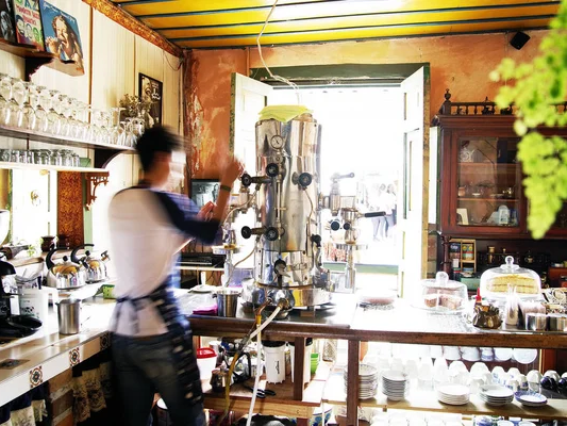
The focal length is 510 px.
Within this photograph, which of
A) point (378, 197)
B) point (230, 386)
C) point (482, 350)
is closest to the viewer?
point (230, 386)

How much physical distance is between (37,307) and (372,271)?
21.1 ft

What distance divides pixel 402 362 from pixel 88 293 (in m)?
1.63

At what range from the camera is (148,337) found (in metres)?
1.88

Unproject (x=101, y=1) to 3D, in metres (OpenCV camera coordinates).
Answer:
(-1.31, -1.53, 3.74)

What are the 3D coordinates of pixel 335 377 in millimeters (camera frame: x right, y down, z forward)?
(249, 785, 2452)

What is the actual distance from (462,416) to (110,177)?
2883 millimetres

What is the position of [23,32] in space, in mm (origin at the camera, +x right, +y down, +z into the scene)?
(-1367, -949, 2728)

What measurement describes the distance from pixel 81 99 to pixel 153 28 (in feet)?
4.11

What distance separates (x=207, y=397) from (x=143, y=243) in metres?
0.82

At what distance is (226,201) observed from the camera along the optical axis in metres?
2.03

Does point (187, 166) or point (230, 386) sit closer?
point (230, 386)

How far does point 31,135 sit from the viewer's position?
108 inches

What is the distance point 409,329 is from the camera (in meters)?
2.06

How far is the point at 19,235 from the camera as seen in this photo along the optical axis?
2950mm

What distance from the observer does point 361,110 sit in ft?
27.8

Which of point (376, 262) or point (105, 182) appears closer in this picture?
point (105, 182)

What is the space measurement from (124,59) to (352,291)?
2812 mm

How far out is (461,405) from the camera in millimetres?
2142

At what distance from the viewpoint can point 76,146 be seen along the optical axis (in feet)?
10.7

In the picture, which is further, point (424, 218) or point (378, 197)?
point (378, 197)

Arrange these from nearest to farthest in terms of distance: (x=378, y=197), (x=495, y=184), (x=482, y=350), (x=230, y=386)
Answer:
1. (x=230, y=386)
2. (x=482, y=350)
3. (x=495, y=184)
4. (x=378, y=197)

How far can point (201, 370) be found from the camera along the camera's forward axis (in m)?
2.51
